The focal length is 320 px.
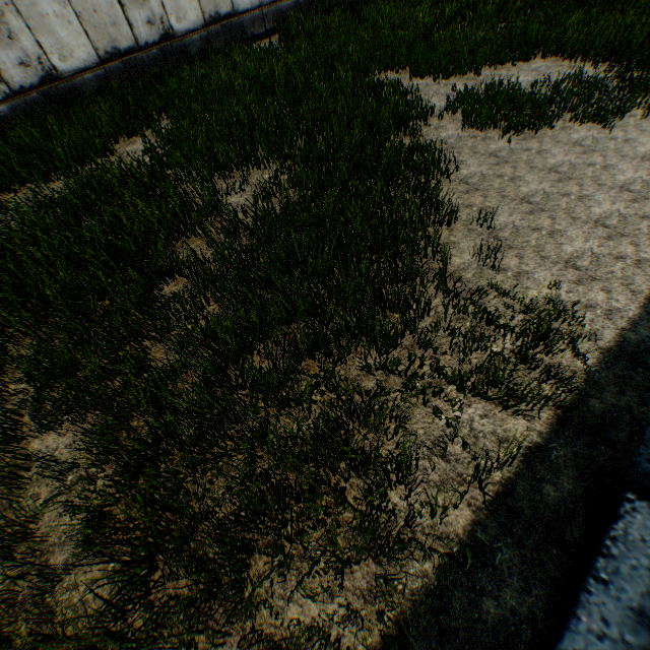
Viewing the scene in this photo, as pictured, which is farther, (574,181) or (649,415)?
(574,181)

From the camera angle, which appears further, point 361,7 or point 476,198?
point 361,7

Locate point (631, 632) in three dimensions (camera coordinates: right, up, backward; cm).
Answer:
(189, -189, -200)

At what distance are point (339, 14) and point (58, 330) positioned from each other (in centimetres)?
1391

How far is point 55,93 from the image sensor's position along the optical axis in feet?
29.6

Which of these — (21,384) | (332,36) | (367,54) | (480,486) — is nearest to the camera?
(480,486)

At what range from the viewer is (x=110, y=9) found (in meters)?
9.01

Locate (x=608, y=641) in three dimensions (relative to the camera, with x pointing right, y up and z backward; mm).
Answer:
(1749, -1949, -2002)

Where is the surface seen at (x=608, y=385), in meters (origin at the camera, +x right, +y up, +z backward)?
(2.75, -0.59, -3.15)

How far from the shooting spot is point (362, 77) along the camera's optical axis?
309 inches

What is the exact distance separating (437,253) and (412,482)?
9.31ft

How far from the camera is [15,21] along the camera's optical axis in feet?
26.1

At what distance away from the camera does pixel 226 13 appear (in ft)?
36.3

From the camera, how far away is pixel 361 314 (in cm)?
391

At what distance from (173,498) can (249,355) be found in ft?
5.05

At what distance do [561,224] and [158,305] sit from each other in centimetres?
565

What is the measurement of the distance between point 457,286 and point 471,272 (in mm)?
324

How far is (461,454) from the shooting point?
2936 mm

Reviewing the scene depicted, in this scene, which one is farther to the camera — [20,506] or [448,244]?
[448,244]

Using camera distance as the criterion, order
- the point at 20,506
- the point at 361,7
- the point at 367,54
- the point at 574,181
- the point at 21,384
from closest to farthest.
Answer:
the point at 20,506 → the point at 21,384 → the point at 574,181 → the point at 367,54 → the point at 361,7

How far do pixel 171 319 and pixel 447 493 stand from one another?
379 centimetres

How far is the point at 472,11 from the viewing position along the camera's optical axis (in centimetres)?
1013

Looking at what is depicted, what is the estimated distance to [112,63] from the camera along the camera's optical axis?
9.59 meters
